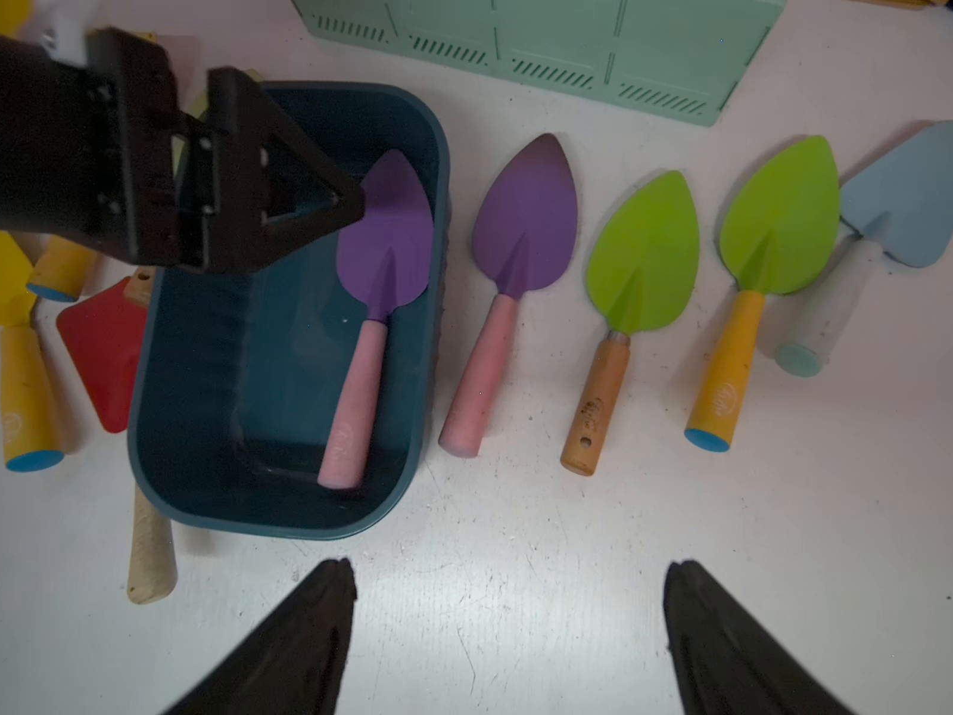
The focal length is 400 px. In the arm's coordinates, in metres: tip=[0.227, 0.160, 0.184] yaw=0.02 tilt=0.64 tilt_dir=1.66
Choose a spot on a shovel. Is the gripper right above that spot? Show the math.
Shovel: pixel (360, 384)
Going straight down, the gripper lands at: (533, 485)
Offset right in the picture ~ -0.114 m
Offset up in the picture ~ 0.061 m
Picture right, in the arm's axes = (cos(yaw), sin(yaw)) = (cos(0.02), sin(0.02)) = (1.000, 0.020)
Picture up, in the arm's axes = (-sin(yaw), cos(yaw)) = (-0.020, 1.000)
Move = offset right * picture right + offset up * picture up = -0.114 * (1.000, 0.020) + 0.061 * (-0.020, 1.000) = (-0.115, 0.059) m
Goal = tip + move = (0.227, 0.160) + (-0.115, 0.059) = (0.112, 0.219) m
Distance to move = sqrt((-0.115)**2 + 0.059**2) = 0.129 m
Lined up (within 0.02 m)? 0.129 >= 0.02, so no
